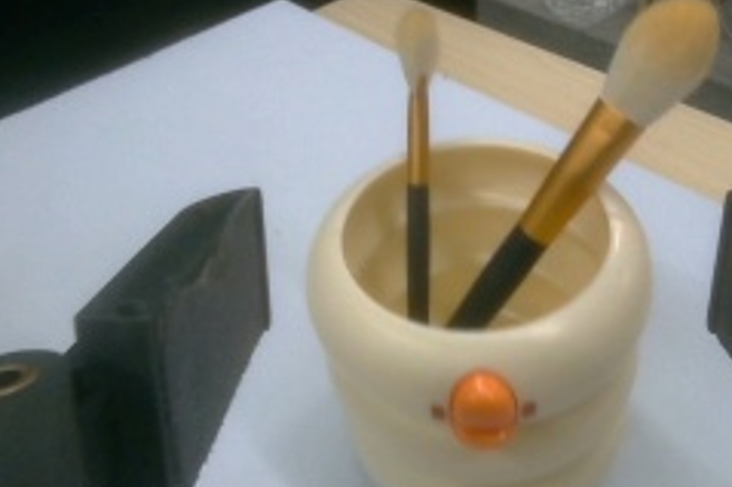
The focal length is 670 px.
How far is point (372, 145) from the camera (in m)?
0.395
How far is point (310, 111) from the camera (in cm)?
42.4
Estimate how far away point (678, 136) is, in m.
0.413
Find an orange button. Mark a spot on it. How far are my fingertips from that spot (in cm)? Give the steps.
Where the fingertips would meet: pixel (480, 222), depth ≈ 11.2 cm
Orange button: pixel (485, 408), depth ≈ 16.0 cm
Ahead = object depth − fingertip depth = 16.0 − 11.2 = 4.8 cm
Right of the fingertips ≈ 0.5 cm
Down from the fingertips ≈ 4.8 cm
Straight-line distance = √(ahead² + right² + down²) = √(4.8² + 0.5² + 4.8²) = 6.8 cm
